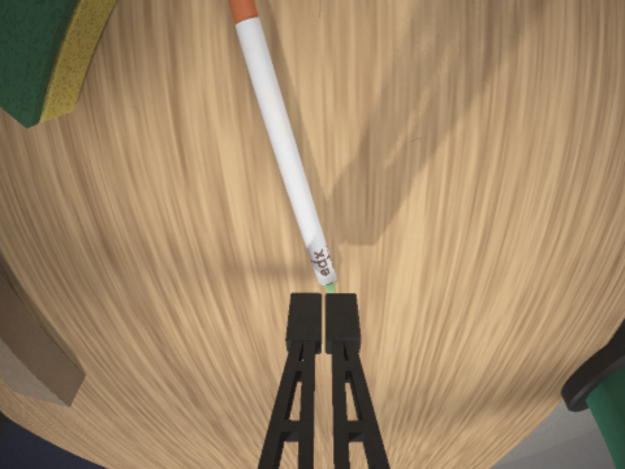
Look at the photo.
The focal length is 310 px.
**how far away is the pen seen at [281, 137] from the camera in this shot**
The camera is separated from the pen seen at [281, 137] by 8.7 cm.

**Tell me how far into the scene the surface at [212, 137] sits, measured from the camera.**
The surface at [212, 137] is at a depth of 9.4 cm.

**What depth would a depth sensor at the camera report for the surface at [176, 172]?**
The depth of the surface at [176, 172] is 10.1 cm.

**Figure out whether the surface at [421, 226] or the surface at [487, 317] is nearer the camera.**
Of the surface at [487, 317] and the surface at [421, 226], the lower depth value goes to the surface at [421, 226].

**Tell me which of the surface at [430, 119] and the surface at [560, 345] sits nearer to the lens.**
Between the surface at [430, 119] and the surface at [560, 345], the lens is nearest to the surface at [430, 119].

